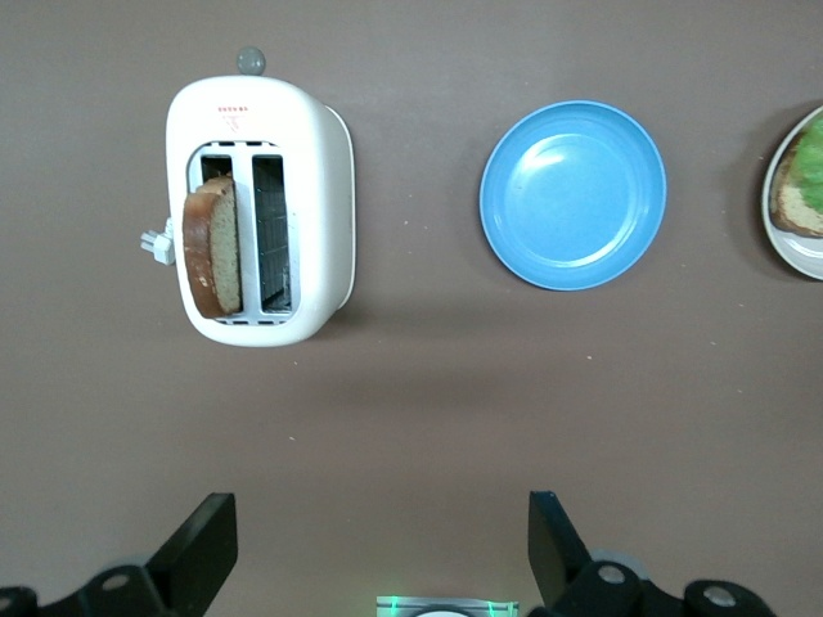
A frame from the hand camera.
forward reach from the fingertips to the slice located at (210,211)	204mm
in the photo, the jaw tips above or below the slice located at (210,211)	Below
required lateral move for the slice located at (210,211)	Left
